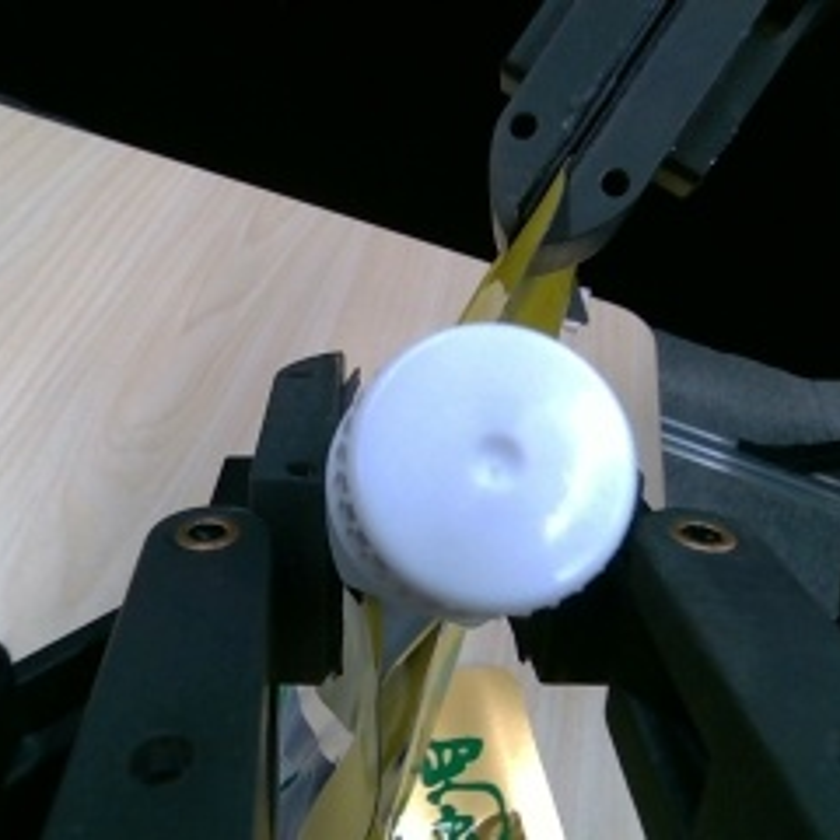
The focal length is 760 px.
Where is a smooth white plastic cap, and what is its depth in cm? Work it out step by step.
Position in the image: (481, 477)
Endpoints: (328, 494), (630, 450)
Size in the image = √((630 - 328)² + (494 - 450)²) = 305 px
Actual size ≈ 2.9 cm
Depth = focal length · actual size / size in the image = 760 · 2.9 / 305 = 7.2 cm
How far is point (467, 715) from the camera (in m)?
0.28
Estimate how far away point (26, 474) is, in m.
0.31
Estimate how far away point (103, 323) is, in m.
0.38
